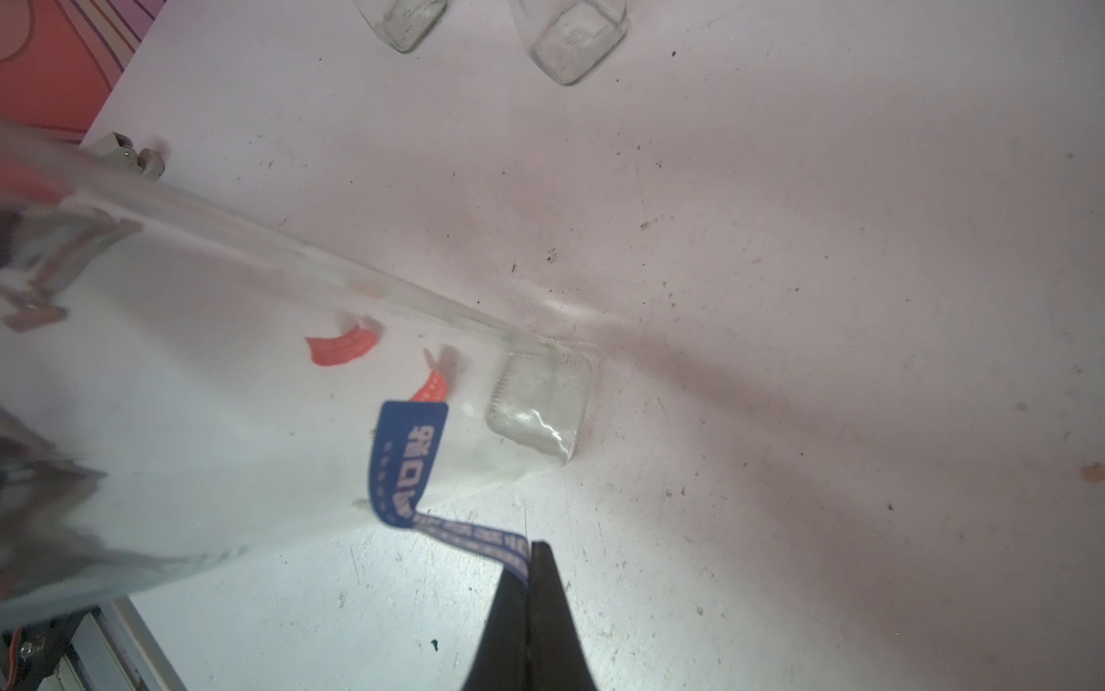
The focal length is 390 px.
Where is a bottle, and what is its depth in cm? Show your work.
Location: (573, 32)
Endpoints: (523, 42), (618, 42)
Apparent span = 618 - 523 = 95 px
Physical span ≈ 6.6 cm
Depth = focal length * physical span / apparent span = 390 * 6.6 / 95 = 27.1 cm
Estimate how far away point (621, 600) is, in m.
0.177
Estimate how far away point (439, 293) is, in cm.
24.3
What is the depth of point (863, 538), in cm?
15.7
